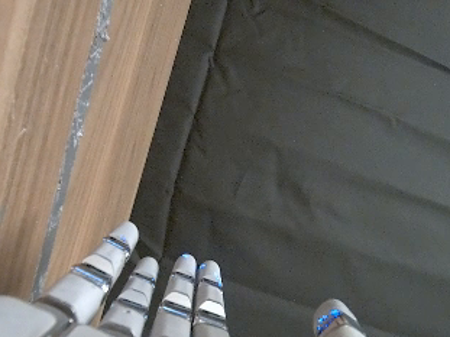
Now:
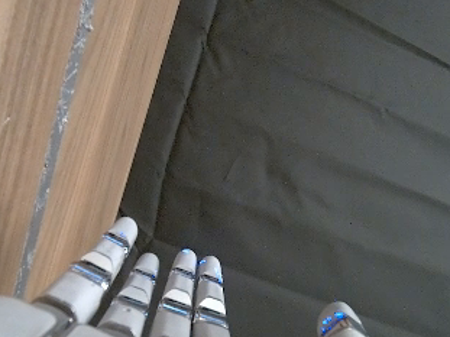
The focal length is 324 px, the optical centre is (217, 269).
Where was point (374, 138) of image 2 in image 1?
[385, 148]
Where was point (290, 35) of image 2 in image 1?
[297, 49]
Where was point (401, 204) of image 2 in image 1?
[416, 214]
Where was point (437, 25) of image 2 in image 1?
[443, 35]
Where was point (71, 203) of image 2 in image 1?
[83, 222]
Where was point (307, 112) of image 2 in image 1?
[317, 124]
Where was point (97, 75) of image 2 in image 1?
[111, 89]
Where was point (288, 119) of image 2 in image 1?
[298, 132]
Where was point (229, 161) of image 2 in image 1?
[239, 176]
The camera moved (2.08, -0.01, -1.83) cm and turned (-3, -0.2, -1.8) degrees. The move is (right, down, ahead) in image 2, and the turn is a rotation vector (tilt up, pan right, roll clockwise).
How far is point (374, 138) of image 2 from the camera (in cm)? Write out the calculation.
In image 1: (385, 148)
Lens distortion: small, but non-square pixels can throw off triangulation
Estimated depth ~ 49.8 cm
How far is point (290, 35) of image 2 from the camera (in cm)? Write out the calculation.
In image 1: (297, 49)
Lens distortion: small, but non-square pixels can throw off triangulation
Estimated depth ~ 46.6 cm
